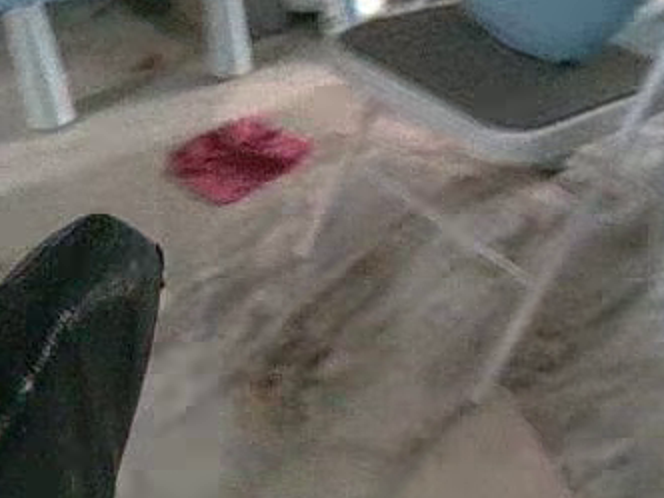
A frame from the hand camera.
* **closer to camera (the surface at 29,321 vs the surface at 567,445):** The surface at 29,321.
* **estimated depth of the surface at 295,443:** 1093 mm.
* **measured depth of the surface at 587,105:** 963 mm.
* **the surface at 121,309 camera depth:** 87 mm.
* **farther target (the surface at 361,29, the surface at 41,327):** The surface at 361,29.
